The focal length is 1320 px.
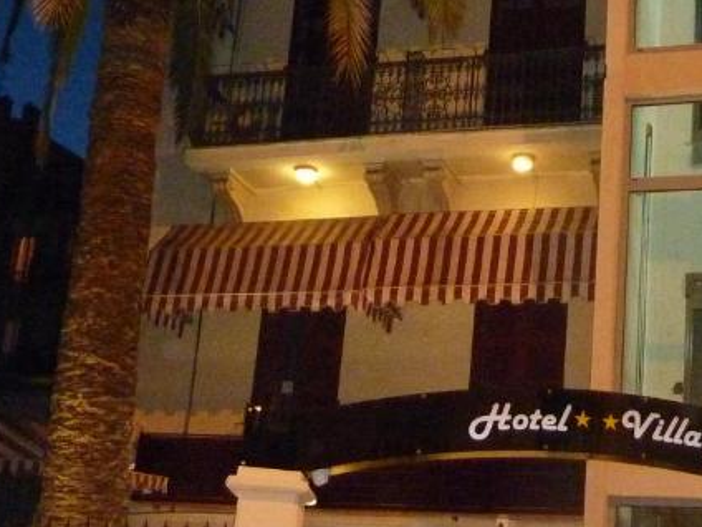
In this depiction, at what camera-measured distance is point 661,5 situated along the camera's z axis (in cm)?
1520

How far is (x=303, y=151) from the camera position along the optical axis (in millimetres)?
17329

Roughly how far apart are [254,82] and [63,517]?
8.21m

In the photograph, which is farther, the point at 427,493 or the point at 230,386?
the point at 230,386

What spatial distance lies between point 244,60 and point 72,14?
5245 millimetres

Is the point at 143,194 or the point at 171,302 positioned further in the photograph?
the point at 171,302

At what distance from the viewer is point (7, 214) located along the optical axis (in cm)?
2903

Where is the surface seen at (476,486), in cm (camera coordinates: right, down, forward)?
(141, 252, 1476)

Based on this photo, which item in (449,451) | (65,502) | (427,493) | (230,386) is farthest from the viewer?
(230,386)

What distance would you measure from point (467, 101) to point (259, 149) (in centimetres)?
280

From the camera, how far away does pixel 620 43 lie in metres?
14.7

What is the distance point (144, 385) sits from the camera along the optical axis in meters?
18.0

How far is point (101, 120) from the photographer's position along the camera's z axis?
13047 millimetres

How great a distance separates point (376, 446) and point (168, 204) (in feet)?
35.7

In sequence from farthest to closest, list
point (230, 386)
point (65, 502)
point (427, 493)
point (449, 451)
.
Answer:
point (230, 386)
point (427, 493)
point (65, 502)
point (449, 451)

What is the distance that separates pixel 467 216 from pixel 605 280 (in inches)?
107

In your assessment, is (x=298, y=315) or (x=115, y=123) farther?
(x=298, y=315)

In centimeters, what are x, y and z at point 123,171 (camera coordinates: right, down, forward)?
(-215, -86, 1285)

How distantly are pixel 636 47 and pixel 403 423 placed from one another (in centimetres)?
808

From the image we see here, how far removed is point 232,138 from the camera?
17.8 meters

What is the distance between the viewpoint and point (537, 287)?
1482cm

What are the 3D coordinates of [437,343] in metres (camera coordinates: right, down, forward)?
(1.13, 1.04, 17.04)

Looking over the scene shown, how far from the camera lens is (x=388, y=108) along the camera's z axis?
17340mm
